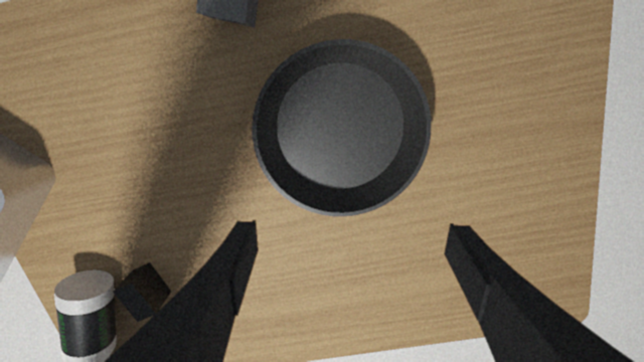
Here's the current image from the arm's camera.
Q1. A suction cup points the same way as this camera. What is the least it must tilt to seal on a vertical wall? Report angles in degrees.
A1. 70

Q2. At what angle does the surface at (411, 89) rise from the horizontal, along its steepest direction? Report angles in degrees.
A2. 64

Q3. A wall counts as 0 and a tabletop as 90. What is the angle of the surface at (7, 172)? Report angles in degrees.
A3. 0

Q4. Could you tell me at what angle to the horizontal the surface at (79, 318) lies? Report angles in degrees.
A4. 21

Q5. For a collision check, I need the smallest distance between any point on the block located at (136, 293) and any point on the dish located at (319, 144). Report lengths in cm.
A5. 16

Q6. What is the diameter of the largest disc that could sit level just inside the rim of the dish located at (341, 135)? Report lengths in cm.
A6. 13

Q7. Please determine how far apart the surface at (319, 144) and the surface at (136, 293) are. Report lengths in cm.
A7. 22

